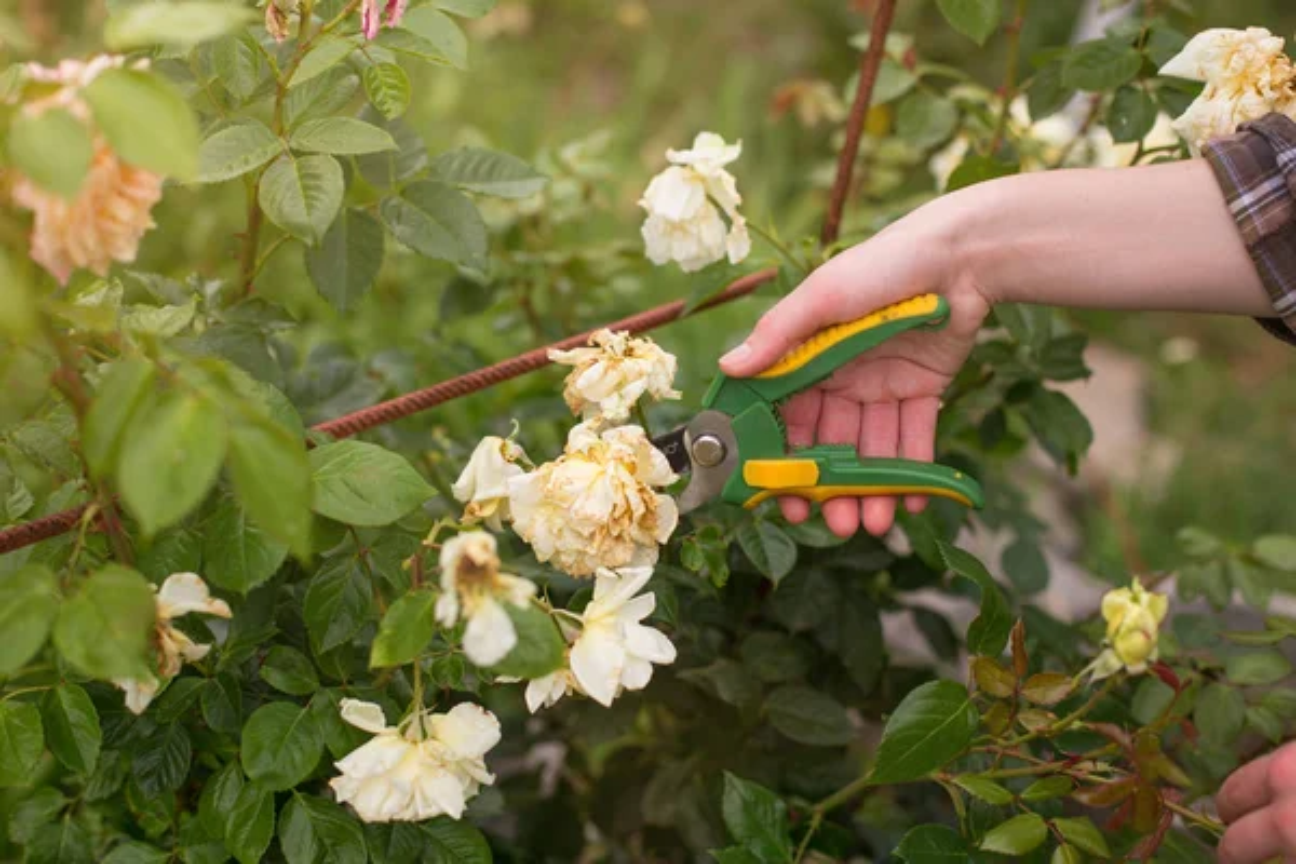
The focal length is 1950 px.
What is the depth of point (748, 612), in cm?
124.3
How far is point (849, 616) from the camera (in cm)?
123.1
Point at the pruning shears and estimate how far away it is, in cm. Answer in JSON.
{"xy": [761, 446], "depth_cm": 108.1}
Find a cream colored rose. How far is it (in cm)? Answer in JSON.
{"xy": [415, 763], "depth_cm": 92.2}
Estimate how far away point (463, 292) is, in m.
1.417
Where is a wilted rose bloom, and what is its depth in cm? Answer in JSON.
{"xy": [98, 195], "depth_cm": 81.0}
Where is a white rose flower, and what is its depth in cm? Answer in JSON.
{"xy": [597, 502], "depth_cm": 92.5}
